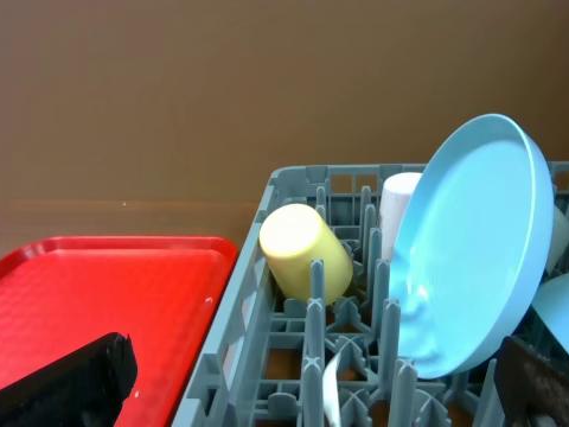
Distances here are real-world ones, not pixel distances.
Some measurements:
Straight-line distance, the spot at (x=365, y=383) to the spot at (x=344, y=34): 45.0 centimeters.
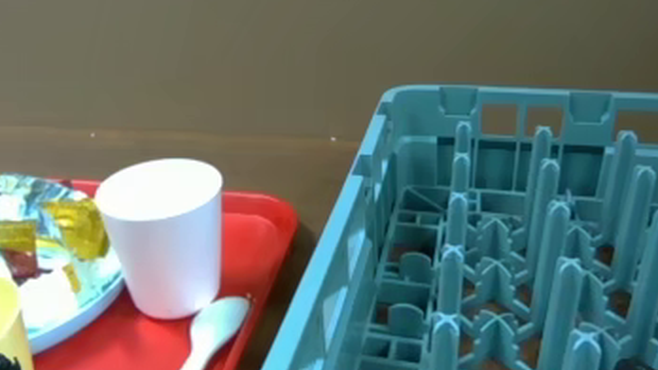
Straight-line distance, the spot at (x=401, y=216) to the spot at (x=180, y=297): 16.8 centimeters.
